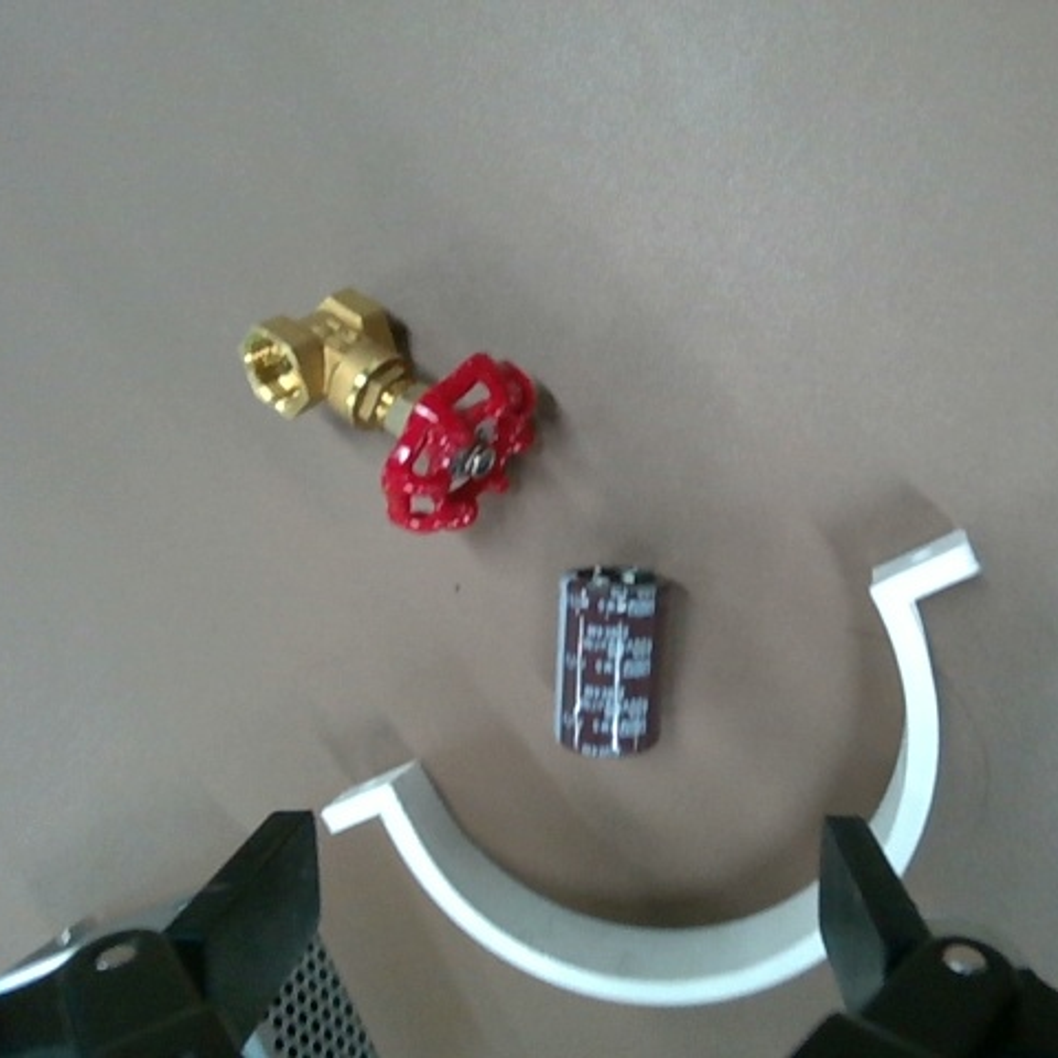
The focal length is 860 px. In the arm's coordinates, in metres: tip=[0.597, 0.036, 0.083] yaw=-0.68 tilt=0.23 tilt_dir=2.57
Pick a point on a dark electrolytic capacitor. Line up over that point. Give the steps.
Dark electrolytic capacitor: at (618, 657)
Spot straight below the gripper: (637, 746)
Offset right in the picture: about -0.003 m
Offset up in the picture: about 0.025 m
Picture right, in the arm's axes = (cos(yaw), sin(yaw)) = (cos(-0.68), sin(-0.68)) = (0.778, -0.629)
Picture up, in the arm's axes = (-sin(yaw), cos(yaw)) = (0.629, 0.778)
Move = offset right * picture right + offset up * picture up = -0.003 * (0.778, -0.629) + 0.025 * (0.629, 0.778) = (0.013, 0.021) m
New position = tip + move = (0.597, 0.036) + (0.013, 0.021) = (0.610, 0.057) m
Length of the move = sqrt(0.013^2 + 0.021^2) = 0.025 m
Lined up before moving (within 0.02 m)? 0.025 >= 0.02, so no
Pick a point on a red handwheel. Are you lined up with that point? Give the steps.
Red handwheel: at (477, 461)
Spot straight below the gripper: (637, 746)
Offset right in the picture: about -0.039 m
Offset up in the picture: about 0.075 m
Picture right, in the arm's axes = (cos(yaw), sin(yaw)) = (cos(-0.68), sin(-0.68)) = (0.778, -0.629)
Picture up, in the arm's axes = (-sin(yaw), cos(yaw)) = (0.629, 0.778)
Move = offset right * picture right + offset up * picture up = -0.039 * (0.778, -0.629) + 0.075 * (0.629, 0.778) = (0.017, 0.083) m
New position = tip + move = (0.597, 0.036) + (0.017, 0.083) = (0.614, 0.119) m
Length of the move = sqrt(0.017^2 + 0.083^2) = 0.085 m
Lined up (within 0.02 m)? 0.085 >= 0.02, so no
